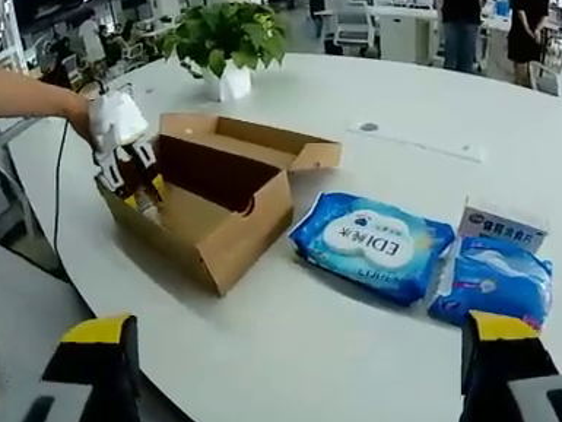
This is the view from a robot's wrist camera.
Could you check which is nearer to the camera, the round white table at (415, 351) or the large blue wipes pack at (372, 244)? The round white table.
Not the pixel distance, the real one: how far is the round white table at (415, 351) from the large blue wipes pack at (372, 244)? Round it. 0.13 meters.
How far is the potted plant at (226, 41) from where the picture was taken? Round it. 0.72 meters.
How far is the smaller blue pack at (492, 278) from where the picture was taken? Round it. 0.24 meters.
